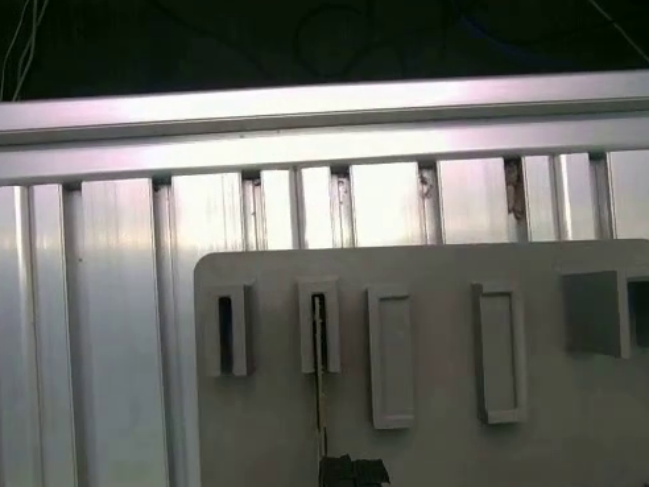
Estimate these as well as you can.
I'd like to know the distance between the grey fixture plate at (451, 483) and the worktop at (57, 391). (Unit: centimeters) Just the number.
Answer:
17.6
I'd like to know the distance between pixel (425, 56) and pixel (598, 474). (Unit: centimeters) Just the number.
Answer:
102.3
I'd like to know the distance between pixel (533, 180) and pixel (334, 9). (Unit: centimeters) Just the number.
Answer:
98.5
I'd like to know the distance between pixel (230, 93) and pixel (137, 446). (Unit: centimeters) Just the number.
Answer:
16.2
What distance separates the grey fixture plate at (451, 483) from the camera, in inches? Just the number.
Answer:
8.6
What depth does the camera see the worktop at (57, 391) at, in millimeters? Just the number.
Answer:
222
